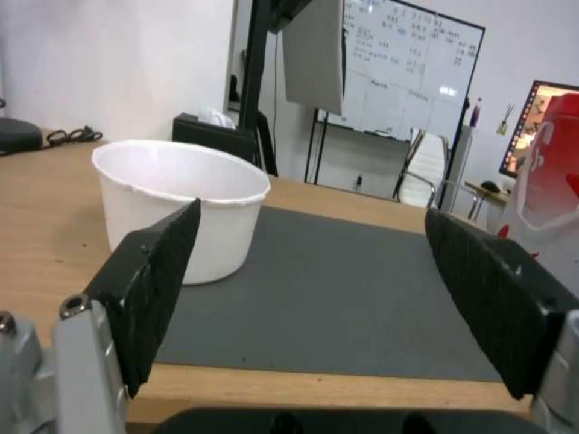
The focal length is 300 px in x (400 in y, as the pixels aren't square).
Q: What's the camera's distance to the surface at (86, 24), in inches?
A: 27.6 in
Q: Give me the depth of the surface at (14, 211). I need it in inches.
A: 16.1 in
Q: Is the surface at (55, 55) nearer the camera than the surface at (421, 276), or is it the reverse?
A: the surface at (421, 276)
